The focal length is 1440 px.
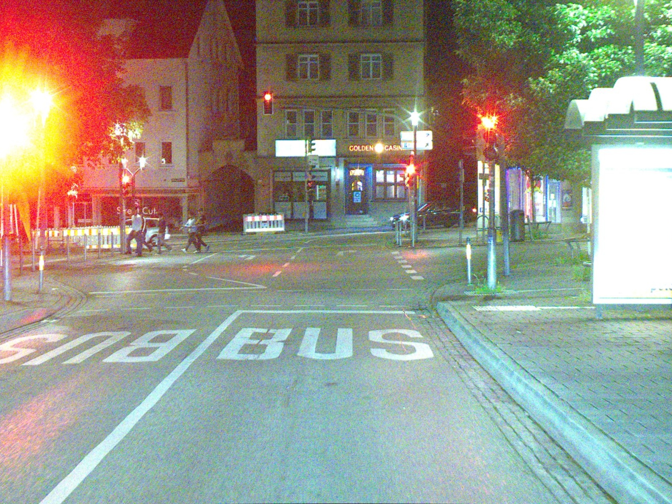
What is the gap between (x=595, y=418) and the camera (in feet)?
31.5

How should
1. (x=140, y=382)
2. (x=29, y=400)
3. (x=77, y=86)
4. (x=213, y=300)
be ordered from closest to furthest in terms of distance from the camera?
(x=29, y=400), (x=140, y=382), (x=213, y=300), (x=77, y=86)

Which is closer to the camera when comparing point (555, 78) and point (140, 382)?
point (140, 382)

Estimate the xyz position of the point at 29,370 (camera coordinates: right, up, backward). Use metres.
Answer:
(-3.06, -1.18, -14.38)

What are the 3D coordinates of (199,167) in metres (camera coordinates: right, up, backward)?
(-7.59, 4.67, -79.92)

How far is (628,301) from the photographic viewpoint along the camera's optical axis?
714 inches

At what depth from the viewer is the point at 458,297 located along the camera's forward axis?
24645mm

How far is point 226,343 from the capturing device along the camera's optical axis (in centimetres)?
1657

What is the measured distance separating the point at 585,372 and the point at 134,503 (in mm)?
5839

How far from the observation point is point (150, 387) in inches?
496

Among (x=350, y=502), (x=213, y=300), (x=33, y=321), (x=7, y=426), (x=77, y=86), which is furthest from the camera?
(x=77, y=86)

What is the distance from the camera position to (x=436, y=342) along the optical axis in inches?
676

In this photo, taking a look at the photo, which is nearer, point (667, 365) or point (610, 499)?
point (610, 499)

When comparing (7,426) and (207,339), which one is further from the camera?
(207,339)

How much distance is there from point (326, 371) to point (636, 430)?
16.7 ft

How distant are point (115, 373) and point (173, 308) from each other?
894 centimetres

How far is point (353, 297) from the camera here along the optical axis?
81.7 ft

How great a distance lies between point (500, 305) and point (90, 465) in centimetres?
1270

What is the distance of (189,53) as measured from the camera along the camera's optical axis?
260 feet

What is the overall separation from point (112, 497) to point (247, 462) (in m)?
1.22

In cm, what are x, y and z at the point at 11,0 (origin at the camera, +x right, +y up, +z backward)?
(-1177, 904, -5210)

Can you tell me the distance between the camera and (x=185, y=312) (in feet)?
72.3

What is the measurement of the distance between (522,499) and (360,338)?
382 inches
